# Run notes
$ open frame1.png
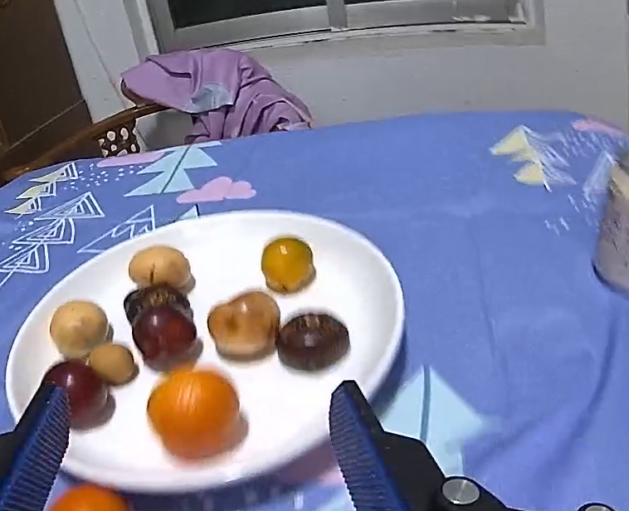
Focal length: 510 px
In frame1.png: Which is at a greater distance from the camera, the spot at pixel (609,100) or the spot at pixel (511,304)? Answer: The spot at pixel (609,100)
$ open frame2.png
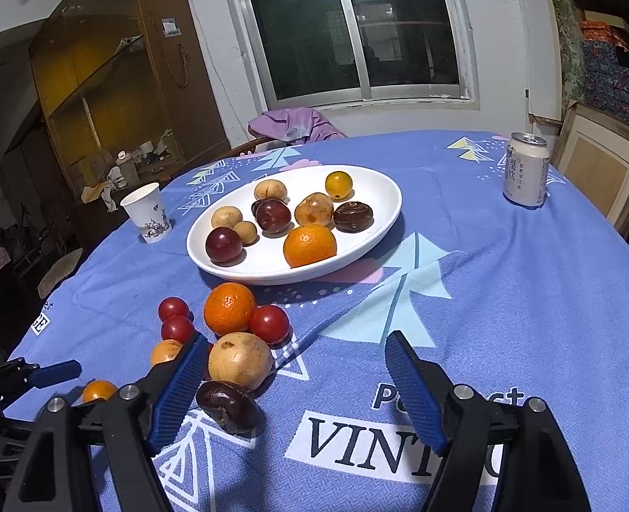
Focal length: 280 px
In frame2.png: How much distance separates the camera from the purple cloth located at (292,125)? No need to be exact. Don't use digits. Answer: One hundred eleven centimetres
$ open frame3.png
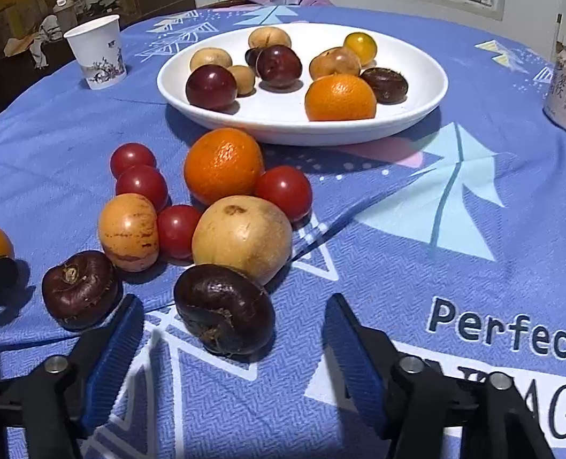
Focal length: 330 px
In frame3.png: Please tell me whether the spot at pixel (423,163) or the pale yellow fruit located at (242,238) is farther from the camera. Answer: The spot at pixel (423,163)
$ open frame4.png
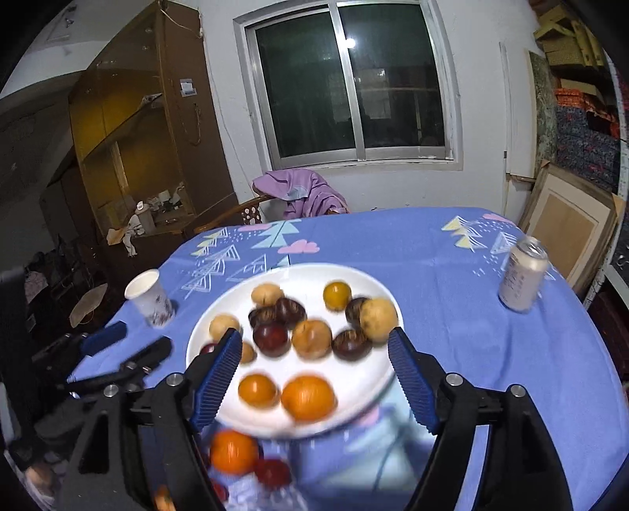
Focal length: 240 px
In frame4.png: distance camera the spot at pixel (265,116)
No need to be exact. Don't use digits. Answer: One hundred twenty-six centimetres
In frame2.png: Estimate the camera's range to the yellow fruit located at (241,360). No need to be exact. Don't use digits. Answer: Seventeen centimetres
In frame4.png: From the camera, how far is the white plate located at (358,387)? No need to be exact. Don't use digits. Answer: Twenty-one centimetres
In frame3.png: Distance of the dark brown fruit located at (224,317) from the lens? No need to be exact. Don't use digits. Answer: Eleven centimetres
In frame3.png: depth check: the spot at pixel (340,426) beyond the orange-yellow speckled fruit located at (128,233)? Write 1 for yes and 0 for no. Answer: 0
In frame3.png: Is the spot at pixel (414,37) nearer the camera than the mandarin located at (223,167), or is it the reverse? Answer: The mandarin located at (223,167)
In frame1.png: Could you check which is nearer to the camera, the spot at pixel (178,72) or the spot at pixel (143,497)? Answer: The spot at pixel (143,497)
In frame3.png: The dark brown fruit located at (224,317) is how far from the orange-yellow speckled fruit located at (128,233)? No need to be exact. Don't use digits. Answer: Six centimetres
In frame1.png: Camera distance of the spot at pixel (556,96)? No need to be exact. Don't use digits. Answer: One hundred thirty centimetres
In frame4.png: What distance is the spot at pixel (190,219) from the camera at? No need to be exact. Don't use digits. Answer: One hundred eight centimetres
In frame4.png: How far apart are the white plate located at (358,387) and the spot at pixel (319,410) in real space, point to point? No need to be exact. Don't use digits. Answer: Six centimetres
